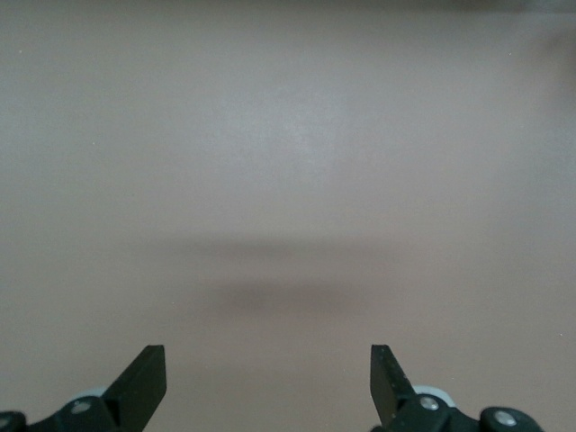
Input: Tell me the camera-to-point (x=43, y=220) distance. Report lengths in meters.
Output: 0.559
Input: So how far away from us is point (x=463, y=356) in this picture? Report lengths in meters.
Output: 0.599
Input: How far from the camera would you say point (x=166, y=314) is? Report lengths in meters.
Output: 0.582
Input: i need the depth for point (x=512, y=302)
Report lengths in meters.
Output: 0.589
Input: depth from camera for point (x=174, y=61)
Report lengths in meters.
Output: 0.532
